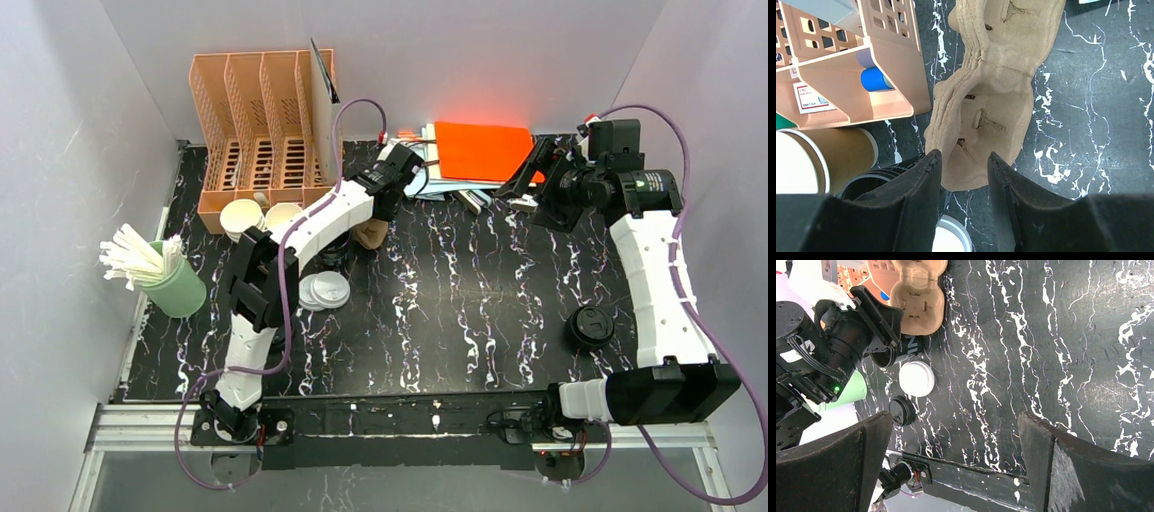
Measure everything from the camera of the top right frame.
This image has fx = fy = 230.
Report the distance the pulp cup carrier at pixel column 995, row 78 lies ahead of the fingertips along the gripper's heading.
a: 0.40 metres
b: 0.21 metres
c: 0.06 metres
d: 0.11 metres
c: 0.06 metres
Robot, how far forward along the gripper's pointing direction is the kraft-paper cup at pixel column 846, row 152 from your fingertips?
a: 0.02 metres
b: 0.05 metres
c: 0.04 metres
b: 0.05 metres
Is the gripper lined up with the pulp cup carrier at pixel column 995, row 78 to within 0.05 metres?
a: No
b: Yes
b: Yes
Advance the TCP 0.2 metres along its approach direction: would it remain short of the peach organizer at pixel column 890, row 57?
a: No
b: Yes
a: No
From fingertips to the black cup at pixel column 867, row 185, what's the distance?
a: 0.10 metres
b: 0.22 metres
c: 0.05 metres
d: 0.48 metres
a: 0.10 metres
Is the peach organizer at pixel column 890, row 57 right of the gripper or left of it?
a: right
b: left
b: left
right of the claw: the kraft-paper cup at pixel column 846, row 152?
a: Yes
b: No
b: No
